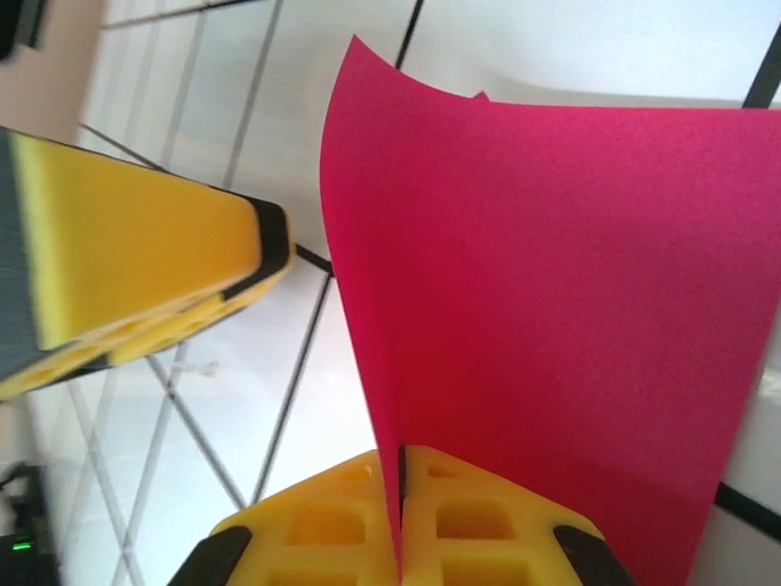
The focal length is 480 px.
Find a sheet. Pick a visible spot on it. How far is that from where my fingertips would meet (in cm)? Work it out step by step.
Where the fingertips would meet: at (400, 476), depth ~ 9.3 cm
Sheet: at (549, 270), depth ~ 9.9 cm
Forward = object depth - fingertip depth = 9.9 - 9.3 = 0.6 cm
Right of the fingertips ~ 3.1 cm
Down from the fingertips ~ -4.0 cm
Distance = sqrt(forward**2 + right**2 + down**2) = sqrt(0.6**2 + 3.1**2 + (-4.0)**2) = 5.1 cm
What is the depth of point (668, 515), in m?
0.082
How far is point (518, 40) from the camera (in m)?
0.119
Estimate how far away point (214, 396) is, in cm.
21.4
